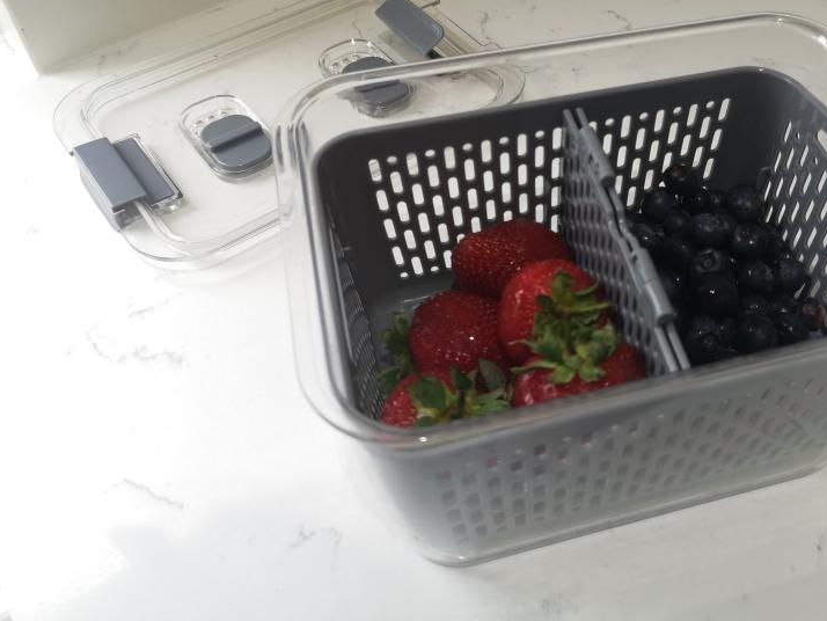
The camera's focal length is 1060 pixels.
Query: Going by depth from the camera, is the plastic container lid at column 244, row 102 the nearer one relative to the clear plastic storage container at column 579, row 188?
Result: No.
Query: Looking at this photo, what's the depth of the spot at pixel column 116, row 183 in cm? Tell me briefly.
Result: Maybe 38.5 cm.
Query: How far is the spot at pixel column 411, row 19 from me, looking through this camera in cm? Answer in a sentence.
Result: I'd say 44.8 cm.
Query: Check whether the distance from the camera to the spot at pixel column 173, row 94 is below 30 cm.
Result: No.
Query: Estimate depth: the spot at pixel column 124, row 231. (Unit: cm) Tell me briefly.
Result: Around 38.2 cm.
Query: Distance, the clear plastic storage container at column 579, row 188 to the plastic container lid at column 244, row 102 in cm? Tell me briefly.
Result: About 15.9 cm, straight-line.
